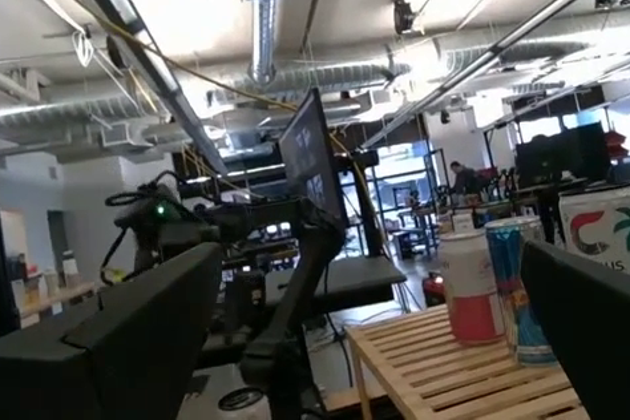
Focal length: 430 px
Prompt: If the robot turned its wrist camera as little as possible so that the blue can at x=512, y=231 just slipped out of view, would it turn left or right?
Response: left

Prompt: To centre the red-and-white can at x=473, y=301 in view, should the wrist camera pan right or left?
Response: right

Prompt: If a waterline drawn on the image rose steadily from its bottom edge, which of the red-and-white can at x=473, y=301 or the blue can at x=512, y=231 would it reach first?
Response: the red-and-white can

